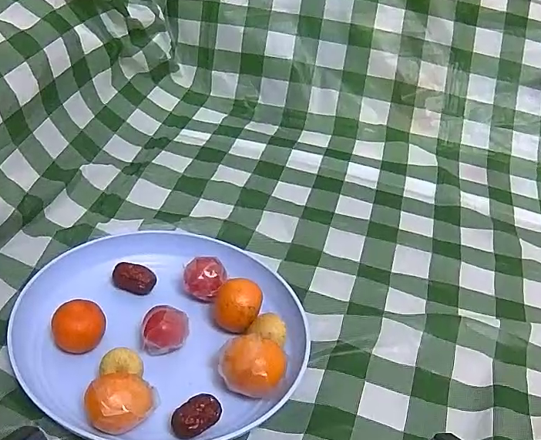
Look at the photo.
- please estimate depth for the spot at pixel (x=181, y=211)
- 52.5 cm
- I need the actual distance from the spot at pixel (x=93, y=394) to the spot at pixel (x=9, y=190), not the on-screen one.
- 21.8 cm
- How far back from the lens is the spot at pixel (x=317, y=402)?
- 36.0 cm
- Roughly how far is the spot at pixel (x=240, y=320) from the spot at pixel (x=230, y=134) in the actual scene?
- 30.3 cm
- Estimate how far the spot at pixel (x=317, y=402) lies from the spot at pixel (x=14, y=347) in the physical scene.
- 20.0 cm
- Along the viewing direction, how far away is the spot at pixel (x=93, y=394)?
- 31.0 cm
